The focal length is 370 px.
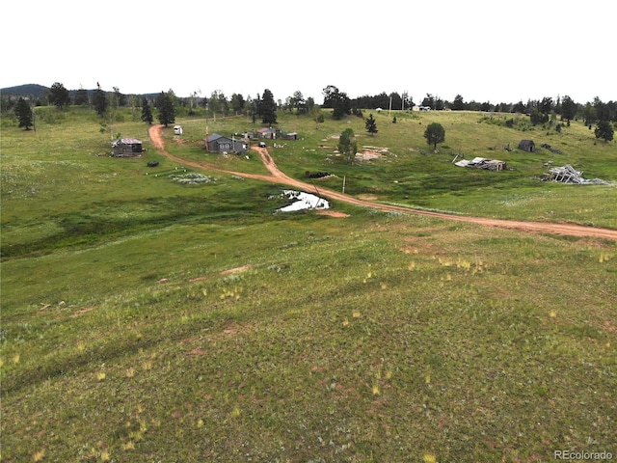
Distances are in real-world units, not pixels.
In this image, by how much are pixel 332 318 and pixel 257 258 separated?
2018 centimetres

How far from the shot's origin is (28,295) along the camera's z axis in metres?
38.0

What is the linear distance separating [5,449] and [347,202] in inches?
2581

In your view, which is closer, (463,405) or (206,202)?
(463,405)

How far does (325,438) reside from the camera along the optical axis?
1627 centimetres

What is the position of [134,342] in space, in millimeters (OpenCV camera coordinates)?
(-12037, 7702, 25250)

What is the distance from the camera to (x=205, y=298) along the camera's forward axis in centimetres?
3173

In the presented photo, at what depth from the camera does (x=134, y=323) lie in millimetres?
28188

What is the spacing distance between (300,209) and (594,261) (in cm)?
5079

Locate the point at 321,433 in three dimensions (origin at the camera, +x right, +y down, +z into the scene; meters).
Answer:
(0.59, 9.14, 16.52)

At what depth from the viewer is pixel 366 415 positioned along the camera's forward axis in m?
17.2

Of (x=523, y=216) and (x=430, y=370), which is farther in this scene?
(x=523, y=216)

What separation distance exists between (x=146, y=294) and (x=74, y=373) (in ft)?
38.2

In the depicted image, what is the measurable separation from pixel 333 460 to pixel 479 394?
25.8 ft

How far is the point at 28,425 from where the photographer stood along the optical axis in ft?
60.6

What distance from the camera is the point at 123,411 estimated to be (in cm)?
1881

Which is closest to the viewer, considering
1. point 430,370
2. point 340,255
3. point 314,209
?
point 430,370

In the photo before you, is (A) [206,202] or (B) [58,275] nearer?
(B) [58,275]

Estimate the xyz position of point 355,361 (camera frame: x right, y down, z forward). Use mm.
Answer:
(2672, 7410, 20859)

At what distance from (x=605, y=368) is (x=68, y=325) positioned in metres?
36.1

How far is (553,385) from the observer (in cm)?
1789

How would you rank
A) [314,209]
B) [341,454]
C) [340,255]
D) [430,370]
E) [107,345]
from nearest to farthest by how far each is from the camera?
[341,454]
[430,370]
[107,345]
[340,255]
[314,209]

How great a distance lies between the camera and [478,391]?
17.8 metres
